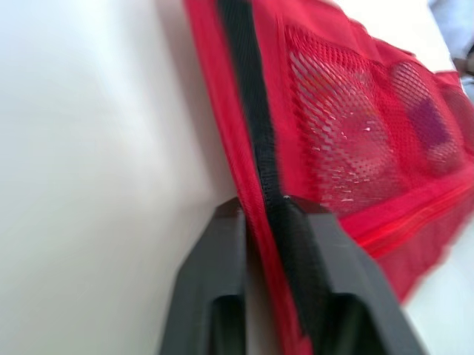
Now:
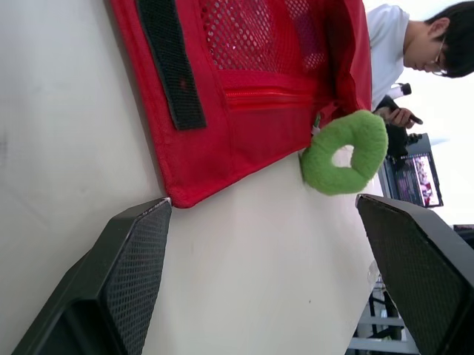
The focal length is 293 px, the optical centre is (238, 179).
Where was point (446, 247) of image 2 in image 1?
on the gripper
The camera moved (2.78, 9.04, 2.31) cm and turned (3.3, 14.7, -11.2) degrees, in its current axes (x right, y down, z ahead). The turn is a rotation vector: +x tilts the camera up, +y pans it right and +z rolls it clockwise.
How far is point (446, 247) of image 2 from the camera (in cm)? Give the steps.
Same point in image 1: it moves with the camera, so can't triangulate
Depth by eye ≈ 6.2 cm
